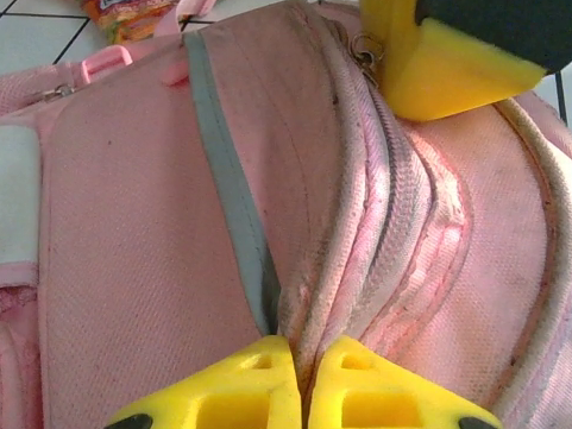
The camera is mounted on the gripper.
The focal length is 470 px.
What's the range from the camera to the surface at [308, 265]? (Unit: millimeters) 91mm
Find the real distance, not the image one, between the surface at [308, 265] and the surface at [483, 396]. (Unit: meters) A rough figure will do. 0.05m
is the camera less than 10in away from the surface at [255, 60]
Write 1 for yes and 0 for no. 1
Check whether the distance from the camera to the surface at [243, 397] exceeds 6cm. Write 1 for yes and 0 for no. 1
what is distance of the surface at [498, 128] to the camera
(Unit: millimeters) 124mm
